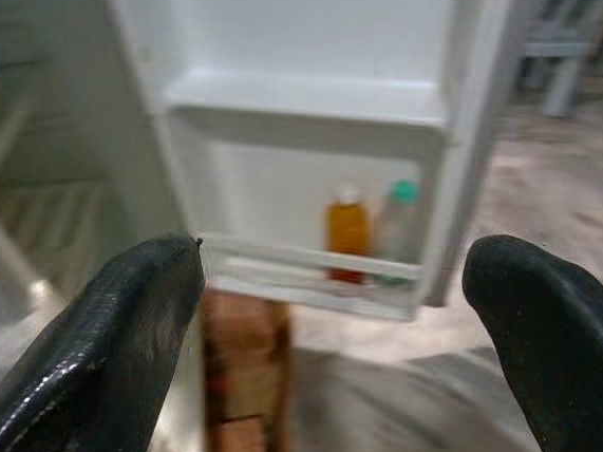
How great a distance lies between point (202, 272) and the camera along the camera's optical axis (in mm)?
107

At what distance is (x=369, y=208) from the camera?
1.841ft

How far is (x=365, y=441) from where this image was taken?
836 millimetres

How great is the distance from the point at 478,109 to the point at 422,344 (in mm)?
690

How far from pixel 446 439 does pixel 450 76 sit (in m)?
0.720

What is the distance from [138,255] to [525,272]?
0.237 feet

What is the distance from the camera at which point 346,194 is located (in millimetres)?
545

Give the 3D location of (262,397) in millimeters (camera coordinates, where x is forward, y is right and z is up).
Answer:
(851, -78, -342)

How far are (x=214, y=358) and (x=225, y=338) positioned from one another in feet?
0.183

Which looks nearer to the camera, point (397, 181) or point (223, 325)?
point (397, 181)

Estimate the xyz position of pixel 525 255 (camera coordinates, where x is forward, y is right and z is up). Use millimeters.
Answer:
(83, 44, -6)

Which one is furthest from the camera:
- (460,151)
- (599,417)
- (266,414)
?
(266,414)

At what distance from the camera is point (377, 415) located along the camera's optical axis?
2.830 feet

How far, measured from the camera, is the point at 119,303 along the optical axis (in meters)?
0.066

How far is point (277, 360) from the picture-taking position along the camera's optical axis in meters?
0.884

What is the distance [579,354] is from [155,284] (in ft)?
0.231

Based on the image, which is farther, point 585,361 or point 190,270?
point 190,270

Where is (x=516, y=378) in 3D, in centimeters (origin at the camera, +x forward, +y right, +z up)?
(7.9, 4.1, -2.9)

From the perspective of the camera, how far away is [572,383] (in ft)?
0.218

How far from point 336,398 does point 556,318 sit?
88.2cm

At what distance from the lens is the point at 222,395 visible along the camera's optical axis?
860 millimetres

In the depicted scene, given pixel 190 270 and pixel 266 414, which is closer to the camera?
pixel 190 270

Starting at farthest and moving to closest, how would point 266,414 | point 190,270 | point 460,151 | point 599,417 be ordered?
1. point 266,414
2. point 460,151
3. point 190,270
4. point 599,417
